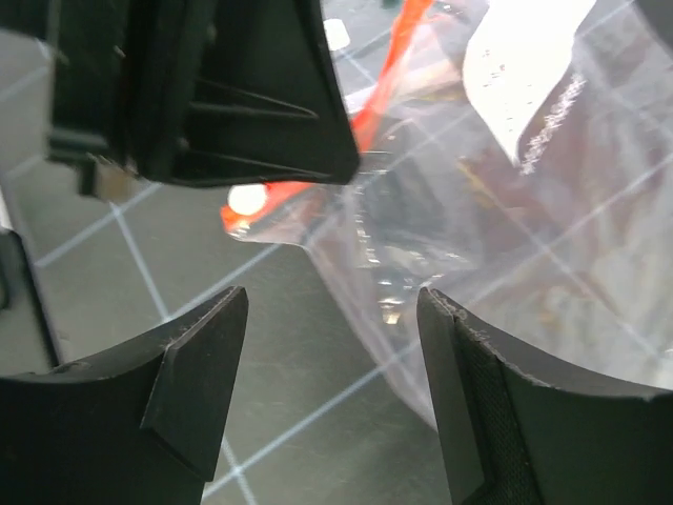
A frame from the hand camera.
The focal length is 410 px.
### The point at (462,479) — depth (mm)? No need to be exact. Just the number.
100

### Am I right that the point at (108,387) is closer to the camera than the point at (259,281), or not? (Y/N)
Y.

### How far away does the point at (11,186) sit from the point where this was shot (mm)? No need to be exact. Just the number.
350

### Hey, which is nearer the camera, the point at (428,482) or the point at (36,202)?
point at (428,482)

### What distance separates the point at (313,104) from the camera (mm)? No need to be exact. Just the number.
130

